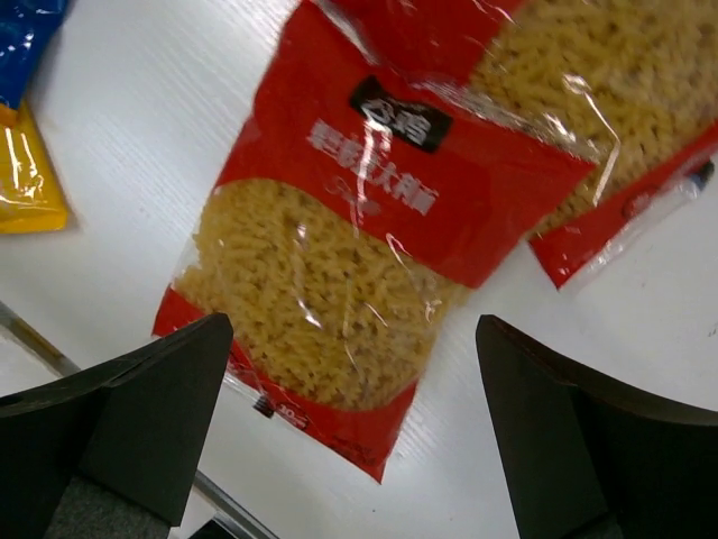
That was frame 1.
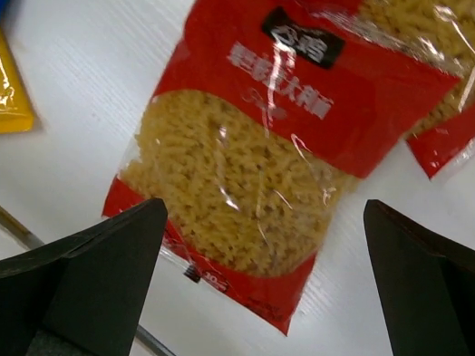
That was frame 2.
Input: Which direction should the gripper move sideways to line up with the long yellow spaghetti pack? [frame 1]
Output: left
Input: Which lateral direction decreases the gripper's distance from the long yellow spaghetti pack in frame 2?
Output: left
